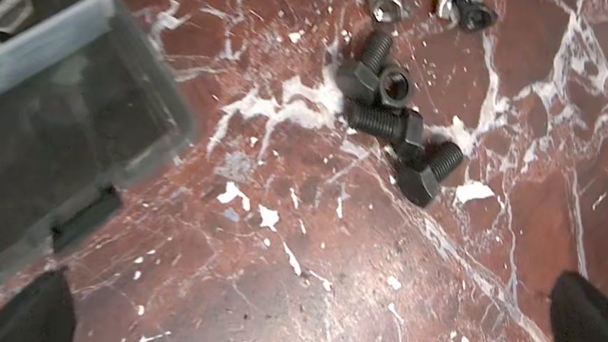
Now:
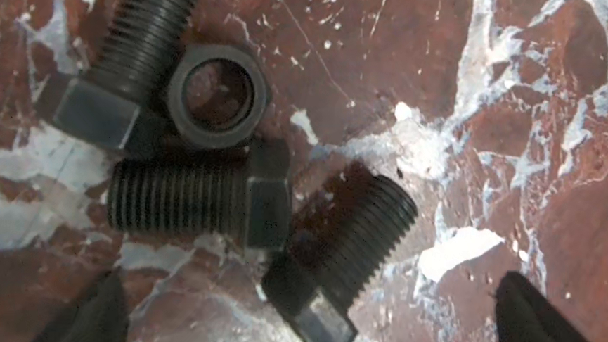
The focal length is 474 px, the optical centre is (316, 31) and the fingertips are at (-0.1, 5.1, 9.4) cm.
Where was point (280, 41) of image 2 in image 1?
[411, 76]
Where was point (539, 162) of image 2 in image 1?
[512, 163]
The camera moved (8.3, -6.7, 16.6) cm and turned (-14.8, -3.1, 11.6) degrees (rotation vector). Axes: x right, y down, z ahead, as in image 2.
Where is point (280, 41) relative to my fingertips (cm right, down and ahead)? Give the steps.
Same point in image 1: (411, 76)
Lens distortion: small
Corrected for the turn = (411, 76) rotated by (14.8, 3.1, -11.6) degrees = (434, -70)
Shift in x = 434 - 280 = 154 px
Pixels from centre = 434 - 316 = 118 px
Depth = (focal length * move right - pixels from centre * move ahead) / shift = (474 * 8.3 - 118 * 16.6) / 154 = (3934.2 - 1958.8) / 154 = 1975.4 / 154 = 12.8 cm
Right of the camera = (x - centre x) * depth / focal length = (280 - 316) * 12.8 / 474 = -1.0 cm
Down from the camera = (y - centre y) * depth / focal length = (41 - 31) * 12.8 / 474 = 0.3 cm
From the fingertips = (right, down, depth) - fingertips = (-1.0, 0.3, 12.8) - (-0.1, 5.1, 9.4) = (-0.9, -4.8, 3.4) cm
If I closed now, would that point be between the fingertips? no
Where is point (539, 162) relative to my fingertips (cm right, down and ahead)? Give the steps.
Same point in image 1: (512, 163)
Lens distortion: small
Corrected for the turn = (512, 163) rotated by (14.8, 3.1, -11.6) degrees = (547, -4)
Shift in y = -4 - 162 = -166 px
Pixels from centre = -4 - 31 = -35 px
Depth = (focal length * move down - pixels from centre * move ahead) / shift = (474 * (-6.7) - (-35) * 16.6) / (-166) = (-3175.8 - (-581)) / (-166) = -2594.8 / (-166) = 15.6 cm
Right of the camera ~ 7.4 cm
Down from the camera ~ 4.0 cm
From the fingertips = (right, down, depth) - fingertips = (7.4, 4.0, 15.6) - (-0.1, 5.1, 9.4) = (7.5, -1.1, 6.2) cm
If I closed now, would that point be between the fingertips? no
